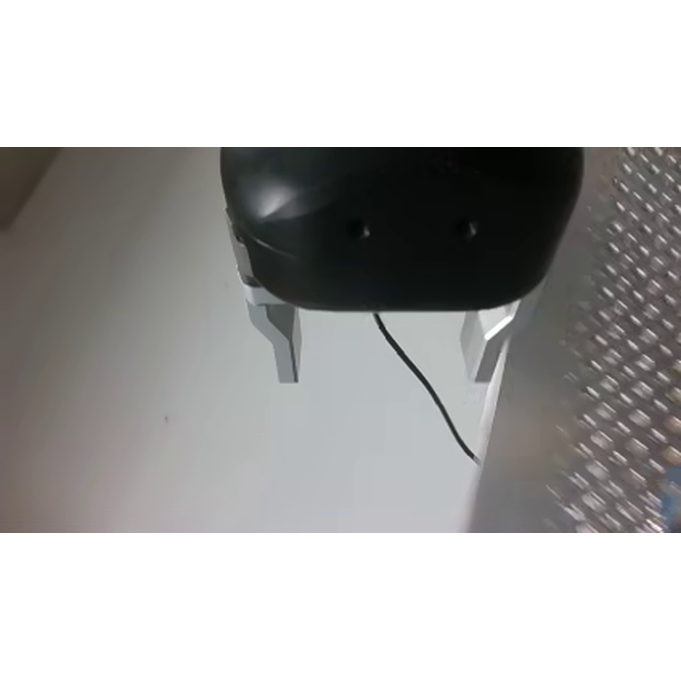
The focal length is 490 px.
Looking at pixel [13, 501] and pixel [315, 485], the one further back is pixel [13, 501].
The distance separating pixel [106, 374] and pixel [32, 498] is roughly 1.2 feet.
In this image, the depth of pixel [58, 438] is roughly 4.6 feet.
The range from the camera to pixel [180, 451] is 4.1 feet.
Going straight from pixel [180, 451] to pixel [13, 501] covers 1.7 feet.
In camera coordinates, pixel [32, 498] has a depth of 4.4 feet.
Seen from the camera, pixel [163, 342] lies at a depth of 4.7 feet.
